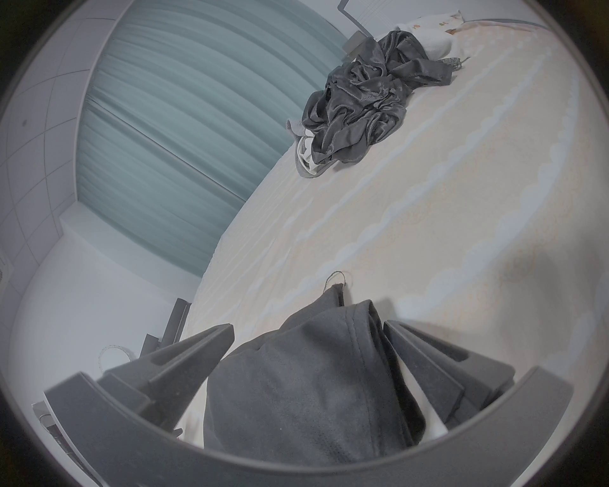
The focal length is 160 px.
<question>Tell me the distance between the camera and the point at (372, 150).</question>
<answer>207 mm</answer>
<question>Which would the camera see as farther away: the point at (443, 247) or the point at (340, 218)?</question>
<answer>The point at (340, 218)</answer>
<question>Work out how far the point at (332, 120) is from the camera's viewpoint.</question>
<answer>209 mm</answer>
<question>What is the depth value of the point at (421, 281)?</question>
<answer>89 mm</answer>
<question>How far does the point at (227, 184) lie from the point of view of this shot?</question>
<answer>1463 mm</answer>
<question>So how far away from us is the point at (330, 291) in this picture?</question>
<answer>129 mm</answer>
